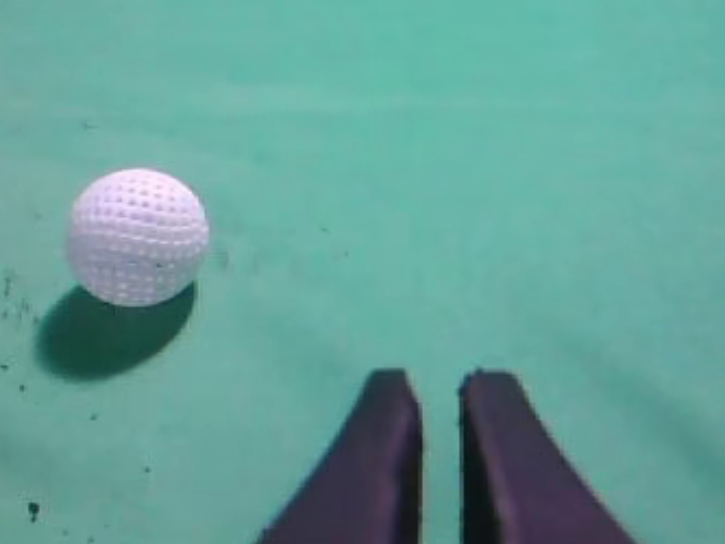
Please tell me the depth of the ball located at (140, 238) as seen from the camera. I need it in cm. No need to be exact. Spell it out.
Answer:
thirty centimetres
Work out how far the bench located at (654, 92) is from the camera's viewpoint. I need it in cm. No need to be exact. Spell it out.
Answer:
thirty-eight centimetres
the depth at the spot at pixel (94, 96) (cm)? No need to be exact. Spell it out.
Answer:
forty centimetres
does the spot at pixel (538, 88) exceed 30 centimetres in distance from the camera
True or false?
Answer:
true
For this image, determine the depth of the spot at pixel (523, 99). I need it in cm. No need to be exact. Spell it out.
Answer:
thirty-eight centimetres
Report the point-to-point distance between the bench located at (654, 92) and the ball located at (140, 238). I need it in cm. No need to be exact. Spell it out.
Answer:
nineteen centimetres
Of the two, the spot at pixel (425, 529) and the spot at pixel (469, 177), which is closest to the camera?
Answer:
the spot at pixel (425, 529)
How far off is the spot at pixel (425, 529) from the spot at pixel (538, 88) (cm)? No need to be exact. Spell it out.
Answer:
eighteen centimetres
